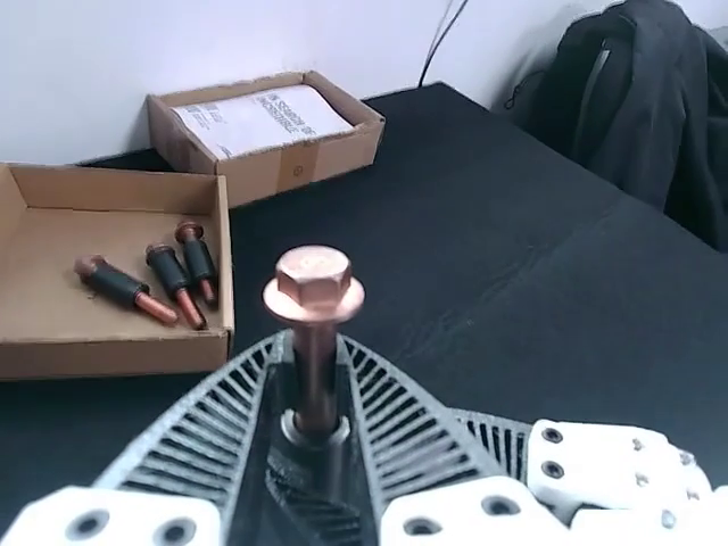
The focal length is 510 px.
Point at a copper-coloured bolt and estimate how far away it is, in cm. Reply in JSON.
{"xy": [97, 273], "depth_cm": 32.0}
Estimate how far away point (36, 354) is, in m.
0.266
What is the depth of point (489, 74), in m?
0.829
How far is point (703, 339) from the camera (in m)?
0.434
